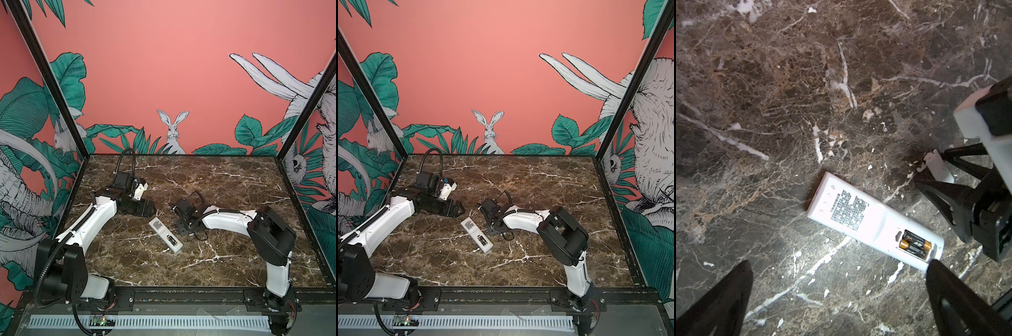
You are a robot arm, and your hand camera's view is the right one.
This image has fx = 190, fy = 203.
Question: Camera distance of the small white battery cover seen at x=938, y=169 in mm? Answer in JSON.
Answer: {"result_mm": 265}

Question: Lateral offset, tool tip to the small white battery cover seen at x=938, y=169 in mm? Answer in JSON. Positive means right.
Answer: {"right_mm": 144}

